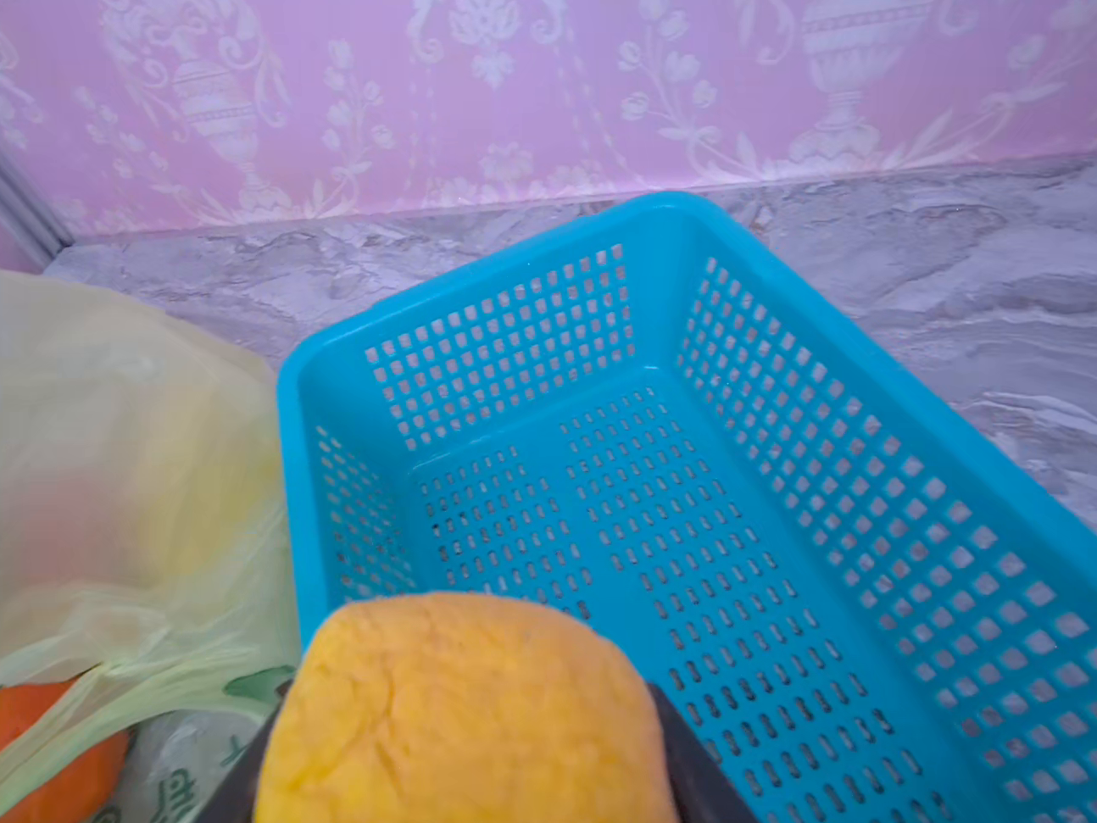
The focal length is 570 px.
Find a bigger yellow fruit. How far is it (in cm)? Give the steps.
Position in the image: (466, 784)
Opposite edges: (266, 753), (663, 753)
Span in pixels = 663 - 266 = 397 px
Physical span ~ 4.8 cm
Distance = focal length * physical span / span in pixels = 570 * 4.8 / 397 = 6.9 cm
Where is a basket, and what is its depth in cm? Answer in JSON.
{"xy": [608, 428], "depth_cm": 37.1}
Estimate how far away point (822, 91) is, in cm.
44.8
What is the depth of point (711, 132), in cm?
48.8
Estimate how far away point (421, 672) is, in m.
0.073
